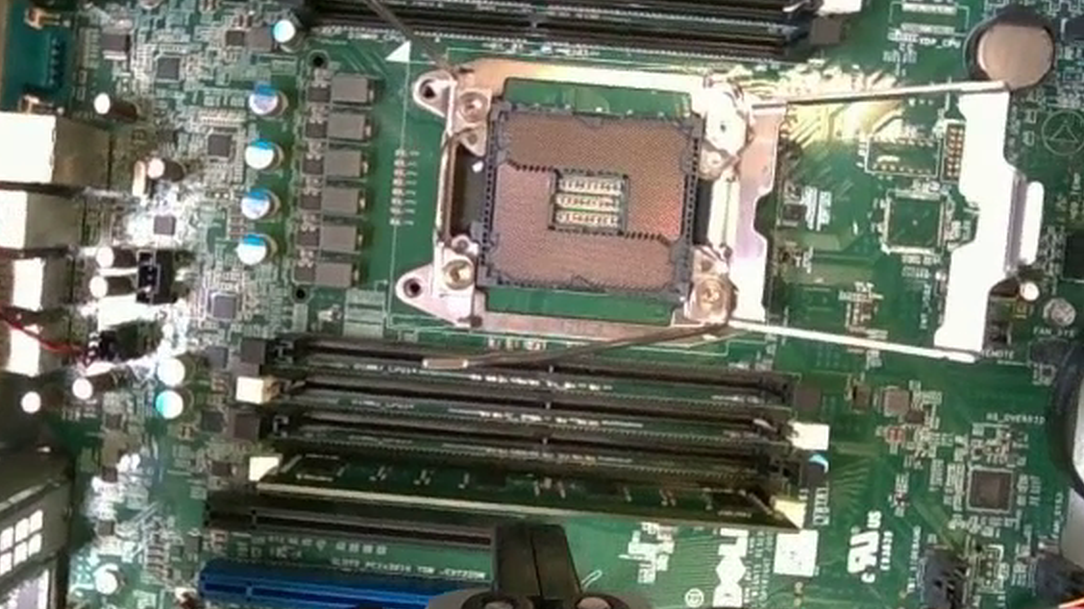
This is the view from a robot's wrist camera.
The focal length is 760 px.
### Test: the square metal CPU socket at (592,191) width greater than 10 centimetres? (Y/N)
N.

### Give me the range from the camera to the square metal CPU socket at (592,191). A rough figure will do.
About 8 inches.

